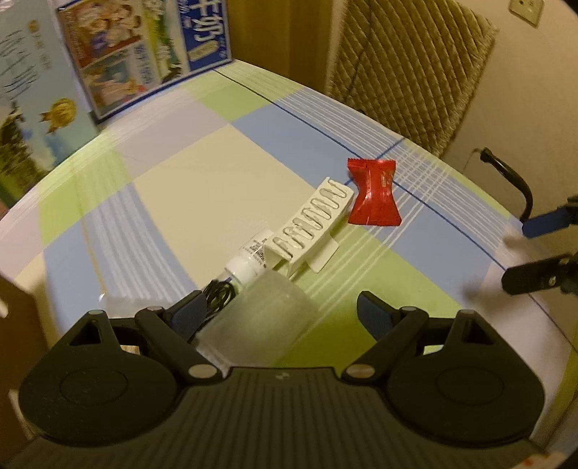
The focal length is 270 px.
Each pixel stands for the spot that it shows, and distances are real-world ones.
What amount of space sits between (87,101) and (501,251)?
0.61 m

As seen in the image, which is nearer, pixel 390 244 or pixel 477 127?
pixel 390 244

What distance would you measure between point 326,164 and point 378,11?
0.61 meters

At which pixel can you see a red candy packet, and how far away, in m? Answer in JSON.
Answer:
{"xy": [374, 194], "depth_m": 0.237}

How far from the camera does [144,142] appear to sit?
12.58 inches

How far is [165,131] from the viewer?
0.33 meters

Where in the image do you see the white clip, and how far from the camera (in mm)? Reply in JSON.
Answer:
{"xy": [313, 223], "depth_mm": 198}

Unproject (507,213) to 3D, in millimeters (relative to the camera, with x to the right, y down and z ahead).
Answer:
(286, -19, 254)

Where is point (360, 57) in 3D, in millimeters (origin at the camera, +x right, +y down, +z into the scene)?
(229, -505, 654)

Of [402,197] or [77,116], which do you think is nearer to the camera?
[402,197]

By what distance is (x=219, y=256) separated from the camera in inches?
9.01

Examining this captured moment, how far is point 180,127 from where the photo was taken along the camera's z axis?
33.4 cm

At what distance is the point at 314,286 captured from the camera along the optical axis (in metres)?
0.21

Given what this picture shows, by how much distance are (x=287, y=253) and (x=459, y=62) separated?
0.67 metres

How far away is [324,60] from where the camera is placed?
0.81 metres

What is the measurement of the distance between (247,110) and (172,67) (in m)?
0.19

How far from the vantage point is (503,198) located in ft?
2.21

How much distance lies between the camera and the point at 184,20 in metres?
0.33

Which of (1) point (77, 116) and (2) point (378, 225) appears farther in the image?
(1) point (77, 116)
